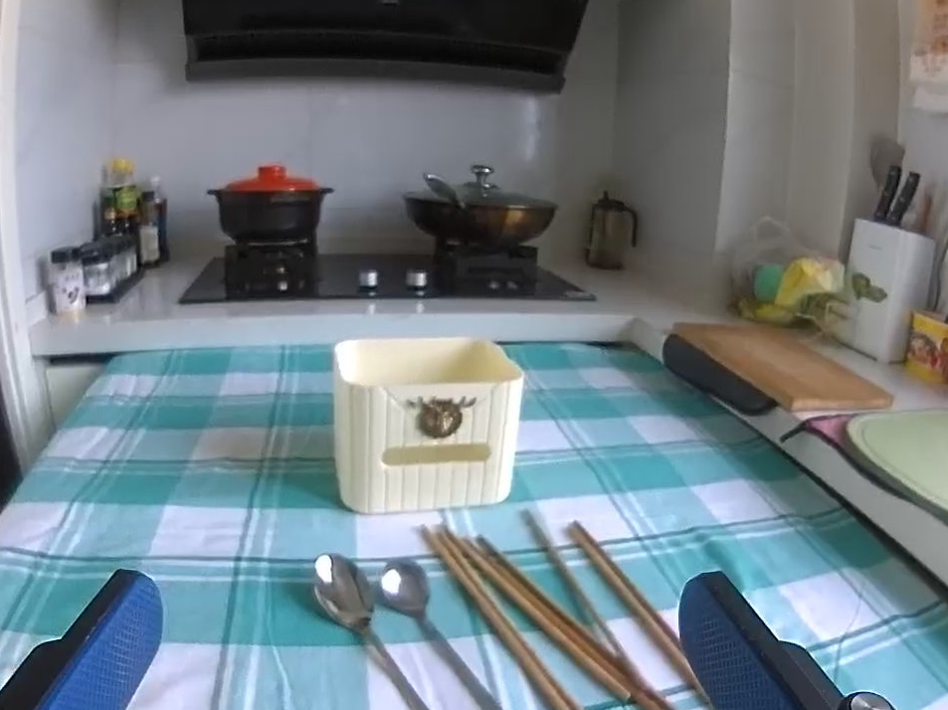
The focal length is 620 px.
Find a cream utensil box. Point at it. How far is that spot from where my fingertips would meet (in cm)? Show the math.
Where the fingertips would meet: at (416, 560), depth ≈ 13.1 cm
Cream utensil box: at (426, 413), depth ≈ 50.7 cm
Ahead = object depth - fingertip depth = 50.7 - 13.1 = 37.6 cm
Right of the fingertips ≈ 0.7 cm
Down from the fingertips ≈ -2.4 cm
Total distance = √(ahead² + right² + down²) = √(37.6² + 0.7² + (-2.4)²) = 37.7 cm
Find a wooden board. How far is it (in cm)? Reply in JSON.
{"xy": [774, 359], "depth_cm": 76.4}
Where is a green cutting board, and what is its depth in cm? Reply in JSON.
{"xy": [940, 448], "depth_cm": 51.9}
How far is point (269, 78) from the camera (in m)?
1.26
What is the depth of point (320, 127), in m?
1.33
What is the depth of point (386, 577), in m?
0.43
